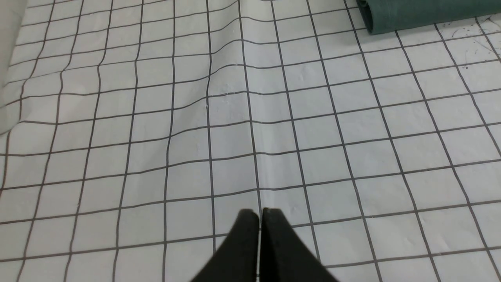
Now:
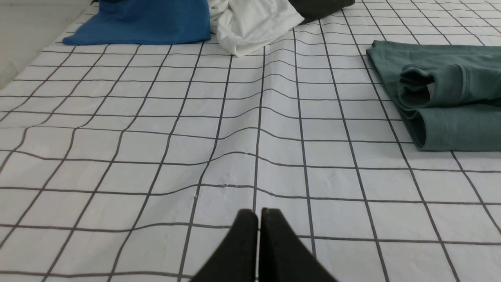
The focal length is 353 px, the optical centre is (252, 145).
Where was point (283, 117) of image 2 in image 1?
[260, 22]
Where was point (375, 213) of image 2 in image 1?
[334, 94]
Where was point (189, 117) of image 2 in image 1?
[183, 37]
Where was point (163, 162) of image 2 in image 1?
[175, 82]
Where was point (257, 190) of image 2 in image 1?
[249, 93]
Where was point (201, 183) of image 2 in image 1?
[208, 95]
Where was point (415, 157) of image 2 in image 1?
[367, 41]
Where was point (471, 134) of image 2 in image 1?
[409, 15]
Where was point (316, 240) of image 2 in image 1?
[295, 122]
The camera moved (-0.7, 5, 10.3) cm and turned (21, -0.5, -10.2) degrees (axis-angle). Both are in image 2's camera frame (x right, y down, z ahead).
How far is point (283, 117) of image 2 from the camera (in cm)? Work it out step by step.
Same point in image 1: (260, 22)
Lens distortion: small
Corrected for the turn = (260, 22) rotated by (-21, 0.5, 10.2) degrees = (272, 159)
Shift in y = 159 - 117 = 42 px
Pixels from centre = 159 - 145 = 14 px
Depth = (focal length * move down - pixels from centre * move ahead) / shift = (353 * 5 - 14 * 10.3) / 42 = (1765 - 144.2) / 42 = 1620.8 / 42 = 38.6 cm
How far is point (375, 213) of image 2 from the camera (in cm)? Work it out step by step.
Same point in image 1: (334, 94)
Lens distortion: small
Corrected for the turn = (334, 94) rotated by (-21, 0.5, 10.2) degrees = (335, 241)
Shift in x = 335 - 375 = -40 px
Pixels from centre = 335 - 252 = 83 px
Depth = (focal length * move right - pixels from centre * move ahead) / shift = (353 * (-0.7) - 83 * 10.3) / (-40) = (-247.1 - 854.9) / (-40) = -1102 / (-40) = 27.6 cm
